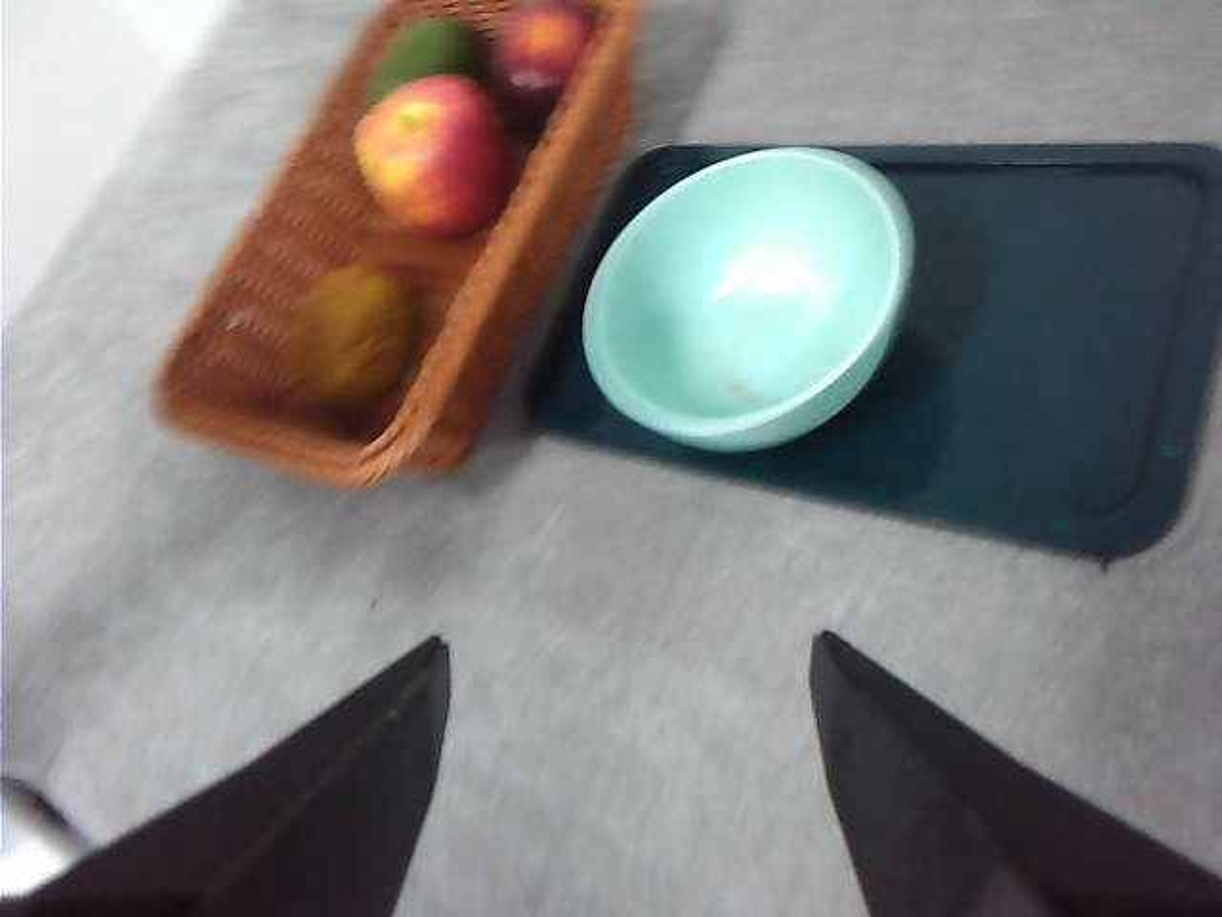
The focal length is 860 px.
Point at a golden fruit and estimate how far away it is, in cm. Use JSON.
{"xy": [358, 331], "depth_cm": 42.8}
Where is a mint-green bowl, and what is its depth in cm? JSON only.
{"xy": [749, 295], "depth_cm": 37.5}
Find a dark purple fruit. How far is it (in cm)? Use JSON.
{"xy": [545, 42], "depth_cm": 41.6}
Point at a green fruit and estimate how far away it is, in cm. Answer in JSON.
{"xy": [424, 46], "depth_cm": 46.0}
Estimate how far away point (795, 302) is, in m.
0.366
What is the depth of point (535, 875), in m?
0.316
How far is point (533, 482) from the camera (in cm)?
39.4
